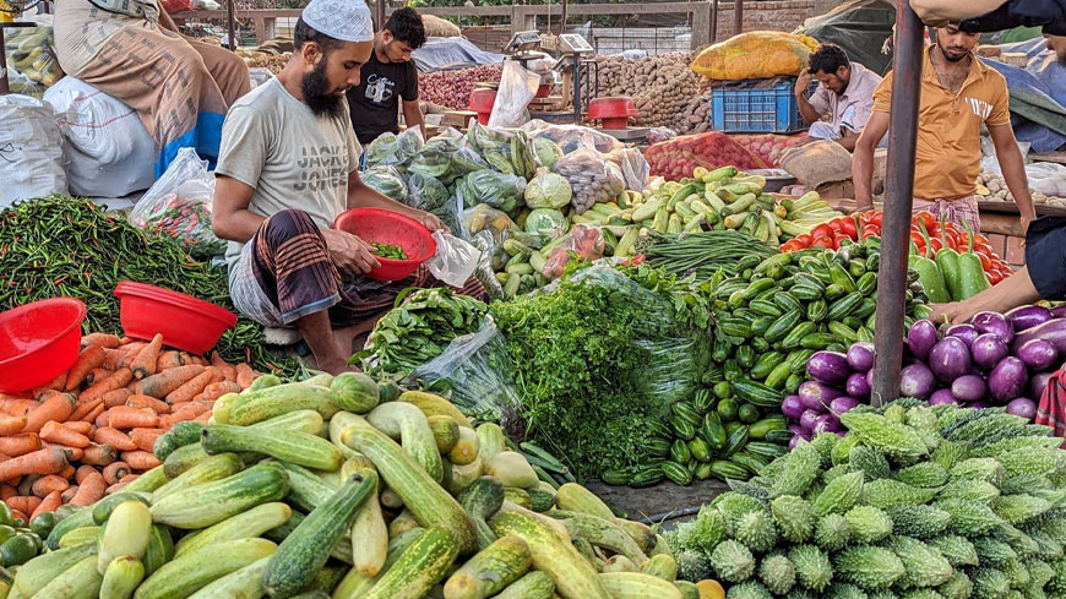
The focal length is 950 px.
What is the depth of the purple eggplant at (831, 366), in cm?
330.9
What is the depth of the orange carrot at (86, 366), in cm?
331.4
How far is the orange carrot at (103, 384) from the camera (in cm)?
331.8
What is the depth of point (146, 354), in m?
3.453
